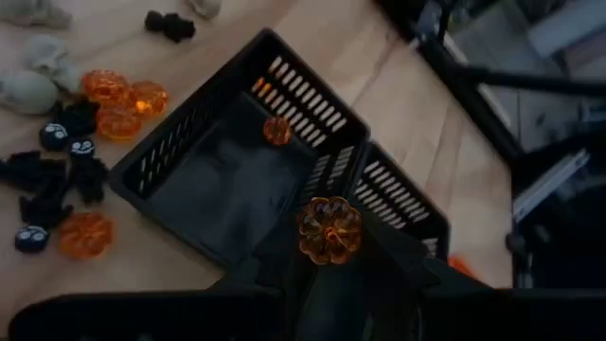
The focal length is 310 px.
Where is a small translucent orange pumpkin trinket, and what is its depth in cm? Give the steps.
Location: (329, 221)
Endpoints: (328, 199), (331, 262)
Size in pixels = sqrt((331 - 328)**2 + (262 - 199)**2) = 63 px
Actual size ~ 2.1 cm
Depth = focal length * actual size / size in pixels = 310 * 2.1 / 63 = 10.3 cm
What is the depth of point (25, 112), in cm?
15.9
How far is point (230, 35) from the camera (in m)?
0.270
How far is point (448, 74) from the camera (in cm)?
51.6
